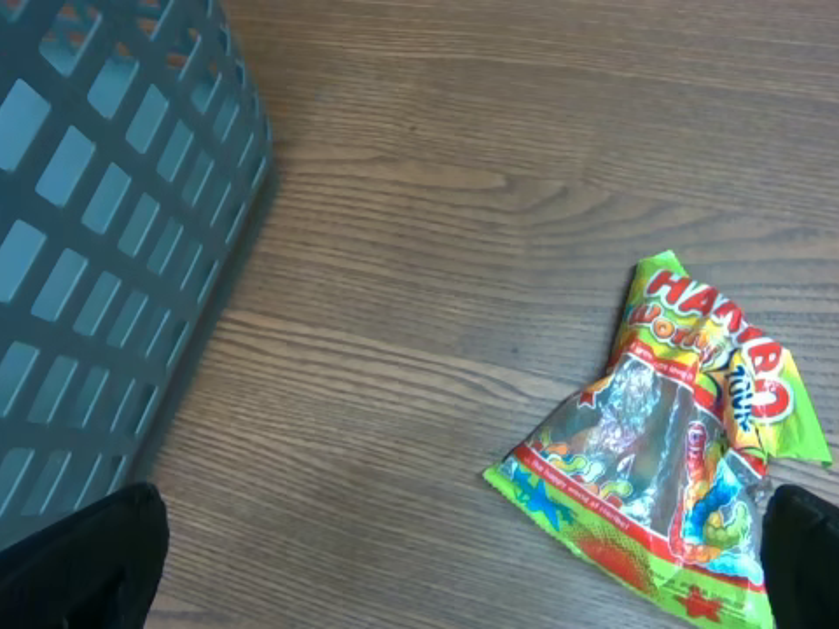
Am I, at my fingertips, closer than 8 centimetres to the candy bag at (x=635, y=474)? Answer: no
